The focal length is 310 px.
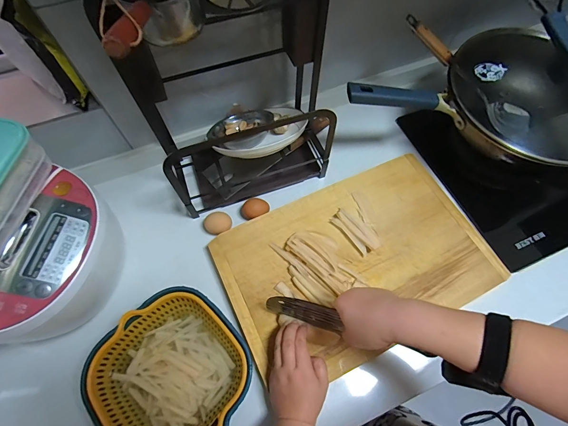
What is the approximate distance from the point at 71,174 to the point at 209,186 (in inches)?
10.42

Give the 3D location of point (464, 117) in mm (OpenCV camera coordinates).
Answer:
(327, -173, 553)

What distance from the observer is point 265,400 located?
0.502 m

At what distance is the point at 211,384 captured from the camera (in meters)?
0.476

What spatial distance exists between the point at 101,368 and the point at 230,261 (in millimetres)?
254

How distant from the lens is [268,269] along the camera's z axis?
1.851 feet

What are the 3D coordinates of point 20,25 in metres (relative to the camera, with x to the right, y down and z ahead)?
(-0.338, -0.240, 0.392)

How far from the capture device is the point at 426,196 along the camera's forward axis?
2.068 feet

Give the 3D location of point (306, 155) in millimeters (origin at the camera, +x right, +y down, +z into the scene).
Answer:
(50, -131, 690)

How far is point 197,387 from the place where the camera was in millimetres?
471

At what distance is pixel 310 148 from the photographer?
2.263ft

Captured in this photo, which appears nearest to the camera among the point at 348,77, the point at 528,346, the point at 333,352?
the point at 528,346

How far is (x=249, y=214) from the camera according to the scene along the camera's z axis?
0.621m

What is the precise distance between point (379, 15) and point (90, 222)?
2.299 feet

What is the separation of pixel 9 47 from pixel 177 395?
606 millimetres

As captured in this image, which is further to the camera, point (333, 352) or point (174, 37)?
point (333, 352)

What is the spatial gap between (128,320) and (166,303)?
2.32 inches

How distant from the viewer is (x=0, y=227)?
1.183 ft

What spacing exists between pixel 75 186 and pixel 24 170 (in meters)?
0.061

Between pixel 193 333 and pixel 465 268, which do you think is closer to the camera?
pixel 193 333

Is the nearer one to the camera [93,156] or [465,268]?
[465,268]

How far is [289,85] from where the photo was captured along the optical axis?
27.47 inches

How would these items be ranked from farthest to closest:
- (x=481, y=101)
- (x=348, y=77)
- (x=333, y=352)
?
(x=348, y=77), (x=481, y=101), (x=333, y=352)
